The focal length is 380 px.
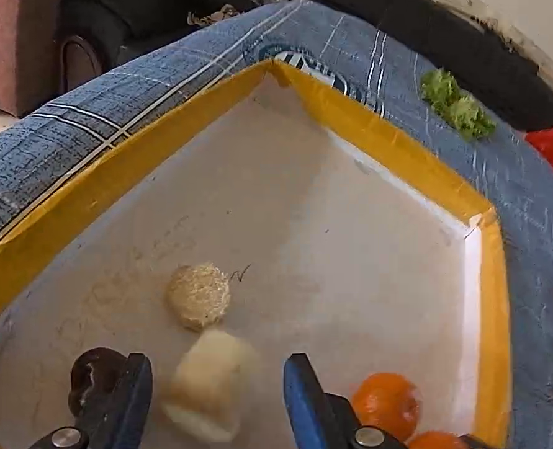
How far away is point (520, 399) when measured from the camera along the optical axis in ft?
0.737

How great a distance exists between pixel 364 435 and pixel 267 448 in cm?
7.8

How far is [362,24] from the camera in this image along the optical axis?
628 millimetres

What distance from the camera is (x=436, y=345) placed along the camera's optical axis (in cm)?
21.8

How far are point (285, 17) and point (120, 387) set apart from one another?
54.1 centimetres

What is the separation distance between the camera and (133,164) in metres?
0.177

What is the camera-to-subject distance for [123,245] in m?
0.171

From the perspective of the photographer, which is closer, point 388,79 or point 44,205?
point 44,205

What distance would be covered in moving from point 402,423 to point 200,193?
0.159 metres

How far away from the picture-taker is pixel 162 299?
16.3cm

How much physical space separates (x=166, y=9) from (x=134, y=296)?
1340mm

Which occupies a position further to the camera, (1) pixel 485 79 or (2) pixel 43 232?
(1) pixel 485 79

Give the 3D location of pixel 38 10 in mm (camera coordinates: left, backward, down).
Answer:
(726, -918, -730)

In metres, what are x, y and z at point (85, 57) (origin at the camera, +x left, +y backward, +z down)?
(0.635, -1.117, -0.601)

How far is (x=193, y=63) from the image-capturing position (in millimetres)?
311

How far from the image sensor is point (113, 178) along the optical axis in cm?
16.5

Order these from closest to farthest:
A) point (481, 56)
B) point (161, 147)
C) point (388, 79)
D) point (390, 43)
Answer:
point (161, 147) → point (388, 79) → point (390, 43) → point (481, 56)

